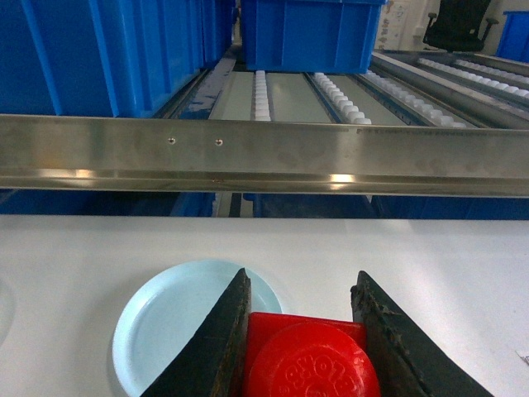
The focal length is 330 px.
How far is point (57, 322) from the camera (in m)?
0.370
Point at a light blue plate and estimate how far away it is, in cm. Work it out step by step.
Location: (168, 309)
Edge pixels: (117, 376), (203, 261)
Span in pixels = sqrt((203 - 117)^2 + (376 - 261)^2) = 144 px
True span ≈ 15.6 cm
Distance from the camera = focal length * true span / span in pixels = 330 * 15.6 / 144 = 35.8 cm
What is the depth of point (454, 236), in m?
0.521
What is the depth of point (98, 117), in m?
0.369
